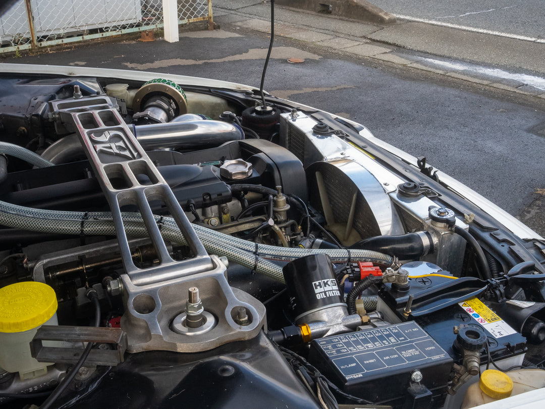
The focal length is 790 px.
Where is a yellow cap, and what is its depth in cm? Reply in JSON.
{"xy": [496, 384], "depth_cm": 93.9}
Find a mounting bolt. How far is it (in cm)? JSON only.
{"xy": [194, 309], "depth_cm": 87.4}
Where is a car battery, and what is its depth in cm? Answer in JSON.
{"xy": [454, 318], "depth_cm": 104.0}
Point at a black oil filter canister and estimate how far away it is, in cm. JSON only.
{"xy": [312, 288], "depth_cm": 104.8}
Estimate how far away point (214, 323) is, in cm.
89.6
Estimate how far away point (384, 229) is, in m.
1.25
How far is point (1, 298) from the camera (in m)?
0.89
